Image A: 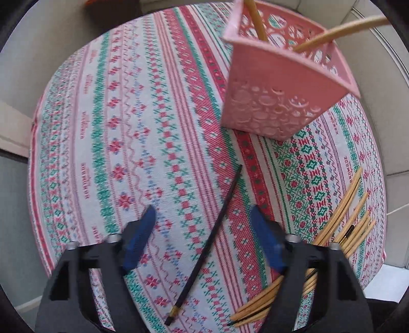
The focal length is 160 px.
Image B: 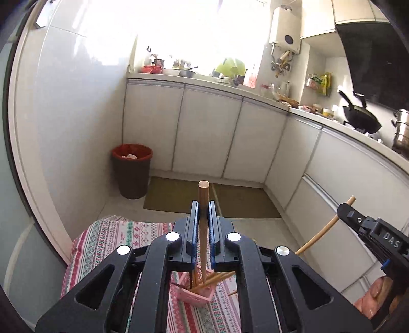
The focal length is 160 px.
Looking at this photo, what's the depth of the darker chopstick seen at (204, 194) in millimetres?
113 mm

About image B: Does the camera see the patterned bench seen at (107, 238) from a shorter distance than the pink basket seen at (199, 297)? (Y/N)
N

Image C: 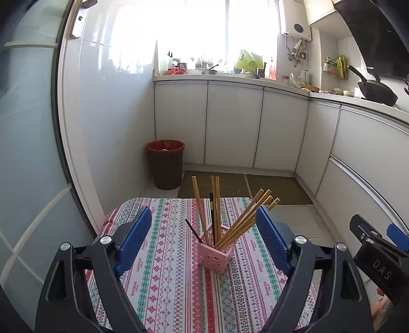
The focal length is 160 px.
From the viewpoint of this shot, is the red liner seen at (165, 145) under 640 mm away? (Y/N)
N

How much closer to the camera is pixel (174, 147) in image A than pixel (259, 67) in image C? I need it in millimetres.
1047 mm

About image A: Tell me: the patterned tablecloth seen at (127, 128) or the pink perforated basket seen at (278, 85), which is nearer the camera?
The pink perforated basket

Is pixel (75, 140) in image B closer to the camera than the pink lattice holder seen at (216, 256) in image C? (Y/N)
N

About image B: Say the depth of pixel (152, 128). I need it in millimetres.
1054 mm

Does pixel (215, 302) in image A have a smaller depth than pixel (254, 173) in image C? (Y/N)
Y

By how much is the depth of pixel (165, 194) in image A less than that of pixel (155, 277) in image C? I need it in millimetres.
172 mm

